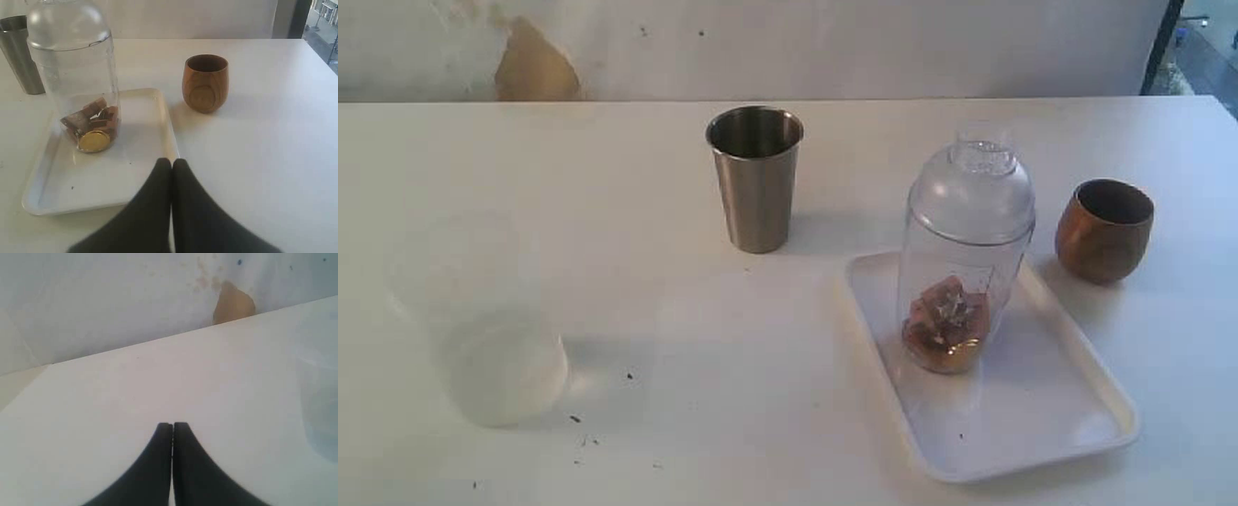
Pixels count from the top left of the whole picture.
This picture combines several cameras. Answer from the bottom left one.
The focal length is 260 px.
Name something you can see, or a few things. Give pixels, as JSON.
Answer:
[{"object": "frosted plastic cup", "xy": [322, 405]}]

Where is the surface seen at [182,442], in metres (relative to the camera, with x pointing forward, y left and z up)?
(0.095, -0.005, -0.027)

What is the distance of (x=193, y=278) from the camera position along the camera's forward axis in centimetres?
63.5

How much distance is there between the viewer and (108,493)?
0.065 metres

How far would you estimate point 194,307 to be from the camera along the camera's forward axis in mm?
675

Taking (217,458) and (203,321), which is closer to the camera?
(217,458)

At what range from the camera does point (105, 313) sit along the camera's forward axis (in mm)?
683

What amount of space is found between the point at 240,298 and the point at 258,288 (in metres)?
0.047

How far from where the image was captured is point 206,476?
2.90 inches

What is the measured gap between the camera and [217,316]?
686mm

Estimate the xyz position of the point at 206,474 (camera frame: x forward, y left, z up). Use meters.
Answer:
(0.075, -0.011, -0.030)

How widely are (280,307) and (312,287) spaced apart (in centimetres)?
8.2

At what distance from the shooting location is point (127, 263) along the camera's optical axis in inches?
24.27

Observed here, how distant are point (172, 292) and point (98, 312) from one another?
7.89 inches

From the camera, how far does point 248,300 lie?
66.0 cm

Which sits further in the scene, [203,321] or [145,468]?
[203,321]

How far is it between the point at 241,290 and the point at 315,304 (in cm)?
17.3
